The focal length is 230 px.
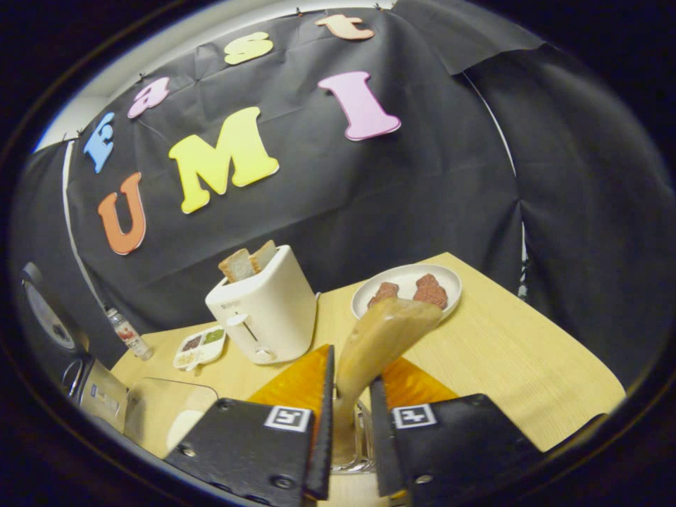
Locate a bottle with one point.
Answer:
(129, 334)

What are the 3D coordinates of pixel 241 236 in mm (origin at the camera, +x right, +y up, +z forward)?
(-289, 59, 628)

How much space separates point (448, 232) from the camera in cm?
62.9

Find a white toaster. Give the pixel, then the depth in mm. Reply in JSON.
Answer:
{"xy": [263, 310], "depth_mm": 299}

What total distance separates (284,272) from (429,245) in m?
0.46

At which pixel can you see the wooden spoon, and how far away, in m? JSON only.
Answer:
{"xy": [383, 331], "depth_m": 0.083}

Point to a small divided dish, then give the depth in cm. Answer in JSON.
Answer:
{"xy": [200, 345], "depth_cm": 42.8}

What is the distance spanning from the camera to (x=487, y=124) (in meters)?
0.51

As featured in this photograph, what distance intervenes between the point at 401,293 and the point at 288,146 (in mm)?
531

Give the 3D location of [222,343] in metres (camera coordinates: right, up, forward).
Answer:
(-0.258, -0.226, 0.417)

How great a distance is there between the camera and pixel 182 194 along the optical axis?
1.914 feet

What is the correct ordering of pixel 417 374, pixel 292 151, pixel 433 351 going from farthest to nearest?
pixel 292 151, pixel 433 351, pixel 417 374

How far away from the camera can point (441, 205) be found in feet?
1.99

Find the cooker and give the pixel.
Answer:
(94, 394)

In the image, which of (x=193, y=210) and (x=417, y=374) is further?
(x=193, y=210)

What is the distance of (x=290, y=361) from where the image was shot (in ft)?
1.09

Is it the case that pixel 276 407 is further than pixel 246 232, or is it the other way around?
pixel 246 232

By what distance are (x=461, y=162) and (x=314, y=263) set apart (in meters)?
0.57

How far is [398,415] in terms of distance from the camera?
5.9 cm

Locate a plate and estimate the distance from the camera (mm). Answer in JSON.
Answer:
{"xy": [446, 282], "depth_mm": 382}

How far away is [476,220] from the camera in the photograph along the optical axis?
24.18 inches

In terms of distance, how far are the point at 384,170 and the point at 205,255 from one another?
61.3 cm

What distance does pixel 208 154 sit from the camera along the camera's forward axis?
1.876 ft
